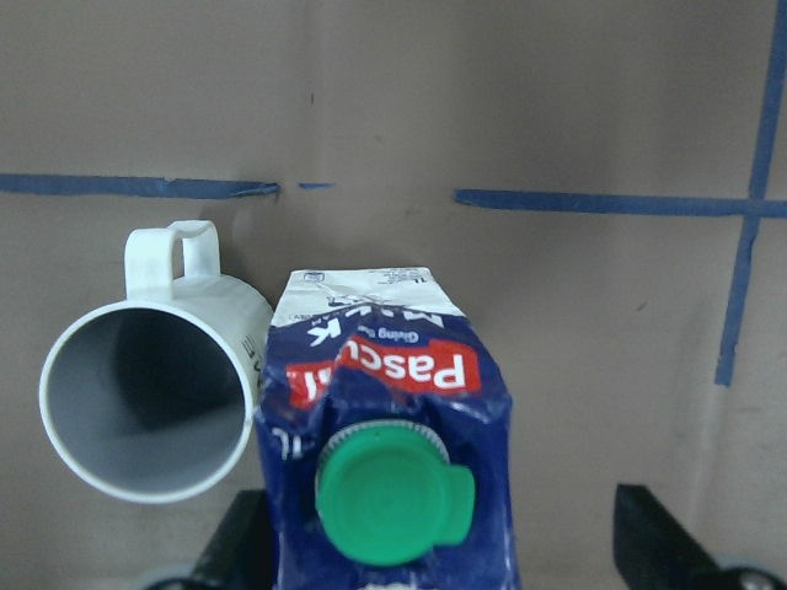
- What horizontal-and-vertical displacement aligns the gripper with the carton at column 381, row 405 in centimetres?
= 1 left, 4 up
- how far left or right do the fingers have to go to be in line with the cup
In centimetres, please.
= 13 left
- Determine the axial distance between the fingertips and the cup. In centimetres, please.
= 12
